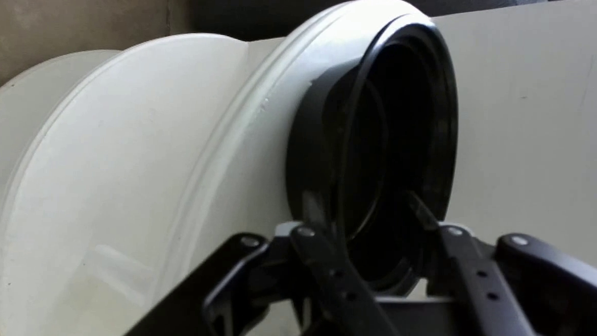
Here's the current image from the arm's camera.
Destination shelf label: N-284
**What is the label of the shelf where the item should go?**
The item should go to the shelf labelled N-284.

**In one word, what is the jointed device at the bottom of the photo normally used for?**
Gripping

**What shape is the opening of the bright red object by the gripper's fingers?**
Round, but the object is black, not red.

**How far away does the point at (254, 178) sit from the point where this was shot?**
Somewhere near 20.2 centimetres.

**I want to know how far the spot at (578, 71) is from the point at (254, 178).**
I'd say 27.1 centimetres.

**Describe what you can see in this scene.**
A black, round, hollow object like a bowl is by the fingers of a black gripper, which reaches in from the bottom of the photo. Behind it are smooth white surfaces with curved edges that look like tiers or shelves. A brownish surface and a dark area show along the top.

